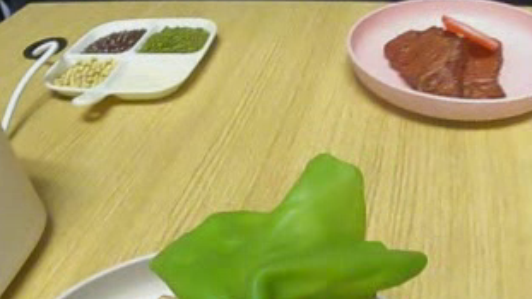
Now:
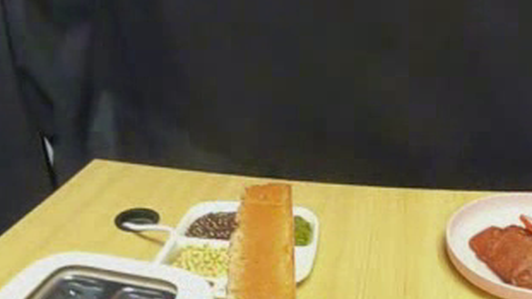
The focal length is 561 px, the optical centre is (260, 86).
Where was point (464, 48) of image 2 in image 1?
out of view
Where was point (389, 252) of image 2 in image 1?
[291, 60]
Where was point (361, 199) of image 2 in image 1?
[280, 11]
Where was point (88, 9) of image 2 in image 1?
out of view
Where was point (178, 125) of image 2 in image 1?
out of view
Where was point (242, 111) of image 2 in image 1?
out of view
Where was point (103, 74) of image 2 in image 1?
out of view
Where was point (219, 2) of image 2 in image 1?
out of view
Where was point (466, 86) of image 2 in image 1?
out of view
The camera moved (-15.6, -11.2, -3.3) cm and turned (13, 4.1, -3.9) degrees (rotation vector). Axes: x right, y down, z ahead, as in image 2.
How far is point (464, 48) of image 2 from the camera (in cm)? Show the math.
Match in image 1: out of view, so can't triangulate
Depth by eye ≈ 75.0 cm
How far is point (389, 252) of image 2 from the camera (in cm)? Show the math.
Match in image 1: (291, 60)
Lens distortion: too large to triangulate
Depth by eye ≈ 59.1 cm
